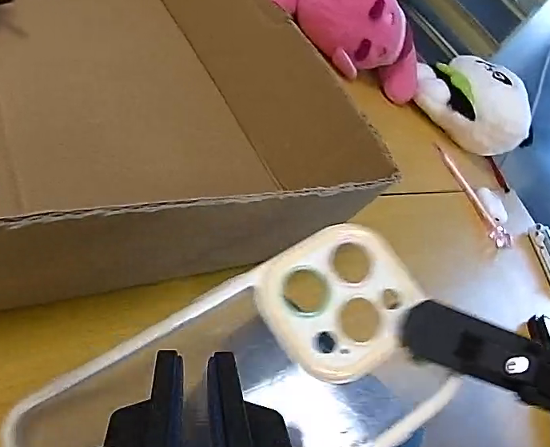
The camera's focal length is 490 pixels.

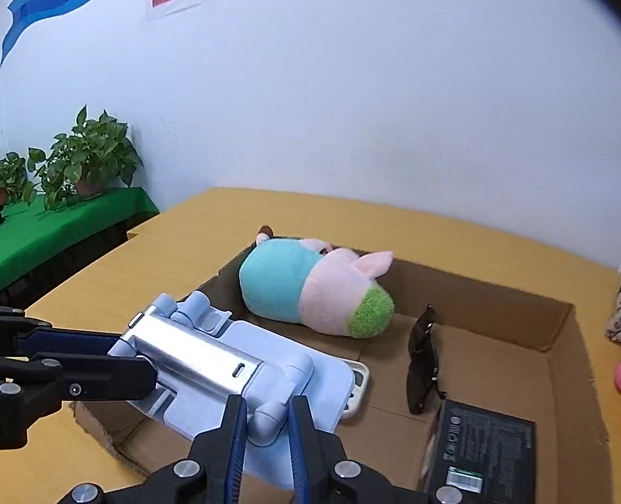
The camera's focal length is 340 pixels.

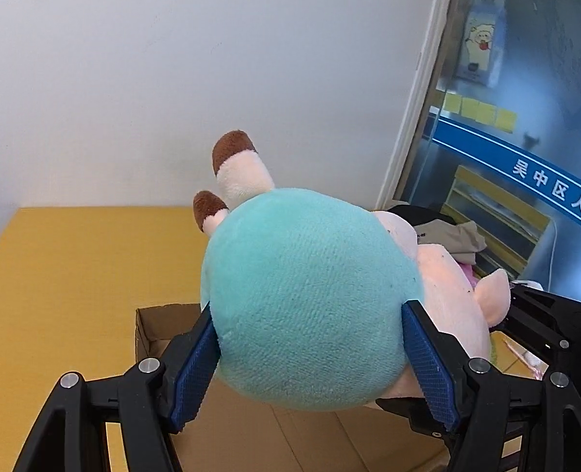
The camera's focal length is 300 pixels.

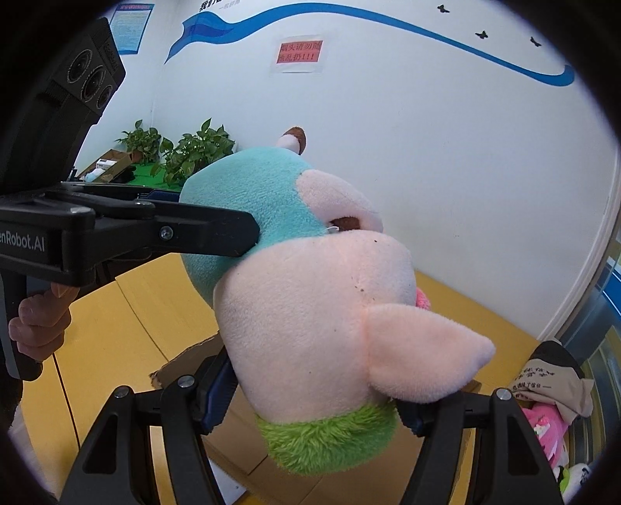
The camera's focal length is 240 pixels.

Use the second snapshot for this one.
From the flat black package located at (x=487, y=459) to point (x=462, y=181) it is 751 mm.
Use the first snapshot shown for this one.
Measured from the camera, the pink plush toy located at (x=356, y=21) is 489 mm away.
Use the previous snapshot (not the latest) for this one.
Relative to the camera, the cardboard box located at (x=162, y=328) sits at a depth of 419 mm.
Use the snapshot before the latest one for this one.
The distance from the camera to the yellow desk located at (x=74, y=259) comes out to 544 mm.
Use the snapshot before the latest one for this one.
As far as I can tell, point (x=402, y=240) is 132 mm from the camera.
